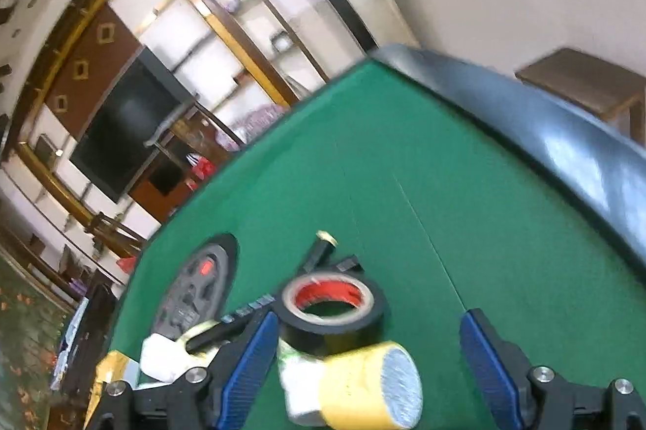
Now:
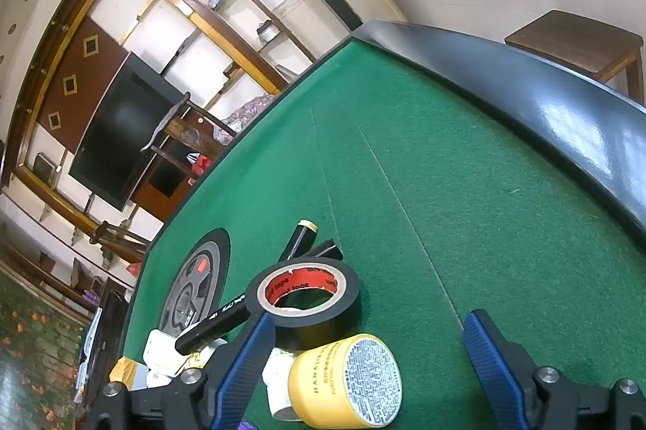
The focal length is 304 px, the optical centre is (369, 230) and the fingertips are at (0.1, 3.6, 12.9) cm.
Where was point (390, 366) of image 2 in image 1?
[413, 375]
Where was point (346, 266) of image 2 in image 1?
[371, 281]
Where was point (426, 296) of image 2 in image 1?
[449, 313]
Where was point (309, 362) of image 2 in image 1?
[341, 367]
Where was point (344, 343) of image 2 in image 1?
[377, 351]
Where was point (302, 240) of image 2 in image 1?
[323, 252]
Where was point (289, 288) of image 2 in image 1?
[312, 297]
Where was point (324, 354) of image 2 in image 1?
[358, 360]
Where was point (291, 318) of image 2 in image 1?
[320, 325]
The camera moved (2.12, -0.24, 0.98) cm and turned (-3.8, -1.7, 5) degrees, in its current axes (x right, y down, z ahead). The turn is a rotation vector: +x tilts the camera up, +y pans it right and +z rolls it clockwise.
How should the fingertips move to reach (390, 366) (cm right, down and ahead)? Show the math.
Match in image 1: (413, 375)
Lens distortion: too large to triangulate
Depth by eye ≈ 12.2 cm
Right of the camera ≈ 0.9 cm
Down from the camera ≈ 5.9 cm
Offset = (right, down, depth) - fingertips = (0.9, 5.9, 12.2) - (0.1, 3.6, 12.9) = (0.8, 2.3, -0.7) cm
Between the fingers? no
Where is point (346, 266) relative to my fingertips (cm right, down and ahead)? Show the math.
Match in image 1: (371, 281)
Lens distortion: small
With the camera's turn undone = (371, 281) rotated by (3.8, 1.7, -5) degrees = (383, 260)
Shift in x = 383 - 346 = 37 px
Pixels from centre = 383 - 369 = 14 px
Depth = (focal length · move right - pixels from centre · move ahead) / shift = (304 · 2.12 - 14 · 0.98) / 37 = (644.48 - 13.72) / 37 = 630.76 / 37 = 17.0 cm
Right of the camera = (x - centre x) · depth / focal length = (346 - 369) · 17.0 / 304 = -1.3 cm
Down from the camera = (y - centre y) · depth / focal length = (266 - 230) · 17.0 / 304 = 2.0 cm
Offset = (right, down, depth) - fingertips = (-1.3, 2.0, 17.0) - (0.1, 3.6, 12.9) = (-1.4, -1.6, 4.1) cm
Between the fingers? no
